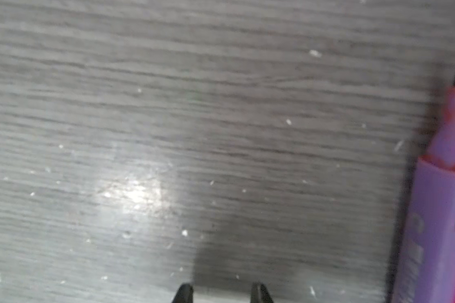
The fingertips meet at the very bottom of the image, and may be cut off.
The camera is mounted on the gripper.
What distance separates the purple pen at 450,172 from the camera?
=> 0.070 meters
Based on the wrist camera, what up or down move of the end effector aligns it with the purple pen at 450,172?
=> 0.049 meters up
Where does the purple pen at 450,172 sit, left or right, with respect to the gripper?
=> right
